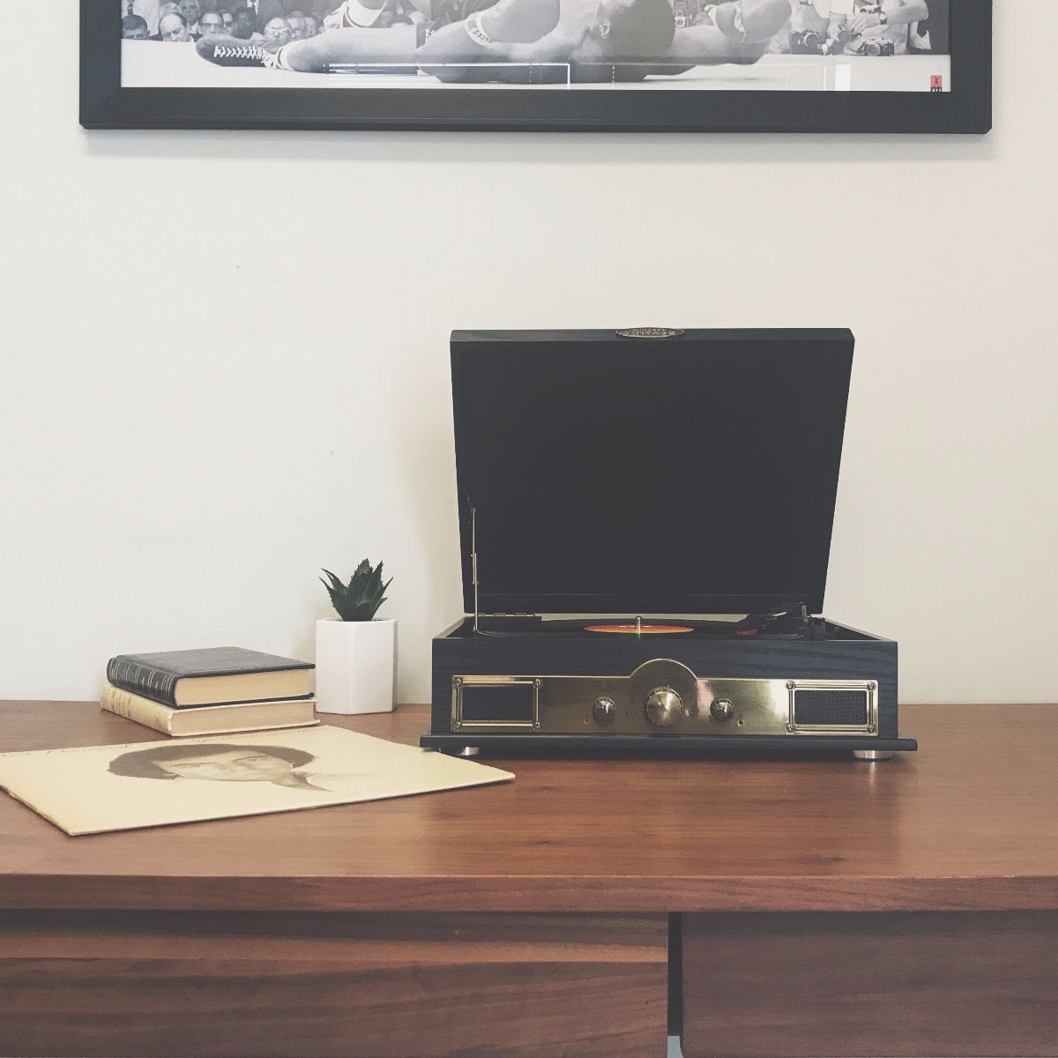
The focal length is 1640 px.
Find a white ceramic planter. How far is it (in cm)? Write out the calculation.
Location: (355, 666)
Edge pixels: (353, 712), (358, 621)
Size in the image = sqrt((358 - 353)^2 + (712 - 621)^2) = 91 px
Physical size ≈ 9.1 cm
Depth = focal length * physical size / size in the image = 1640 * 9.1 / 91 = 164.0 cm
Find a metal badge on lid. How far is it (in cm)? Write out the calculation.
Location: (650, 332)
Edge pixels: (617, 332), (682, 331)
Size in the image = sqrt((682 - 617)^2 + (332 - 331)^2) = 65 px
Physical size ≈ 6.1 cm
Depth = focal length * physical size / size in the image = 1640 * 6.1 / 65 = 153.9 cm
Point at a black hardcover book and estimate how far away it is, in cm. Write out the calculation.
Location: (211, 676)
Edge pixels: (107, 674), (310, 678)
Size in the image = sqrt((310 - 107)^2 + (678 - 674)^2) = 203 px
Physical size ≈ 18.8 cm
Depth = focal length * physical size / size in the image = 1640 * 18.8 / 203 = 151.9 cm
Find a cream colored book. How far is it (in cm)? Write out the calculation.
Location: (207, 715)
Edge pixels: (100, 703), (317, 721)
Size in the image = sqrt((317 - 100)^2 + (721 - 703)^2) = 218 px
Physical size ≈ 20.1 cm
Depth = focal length * physical size / size in the image = 1640 * 20.1 / 218 = 151.2 cm
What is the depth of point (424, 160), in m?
1.74
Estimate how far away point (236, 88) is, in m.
1.72
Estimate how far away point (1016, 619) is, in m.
1.74
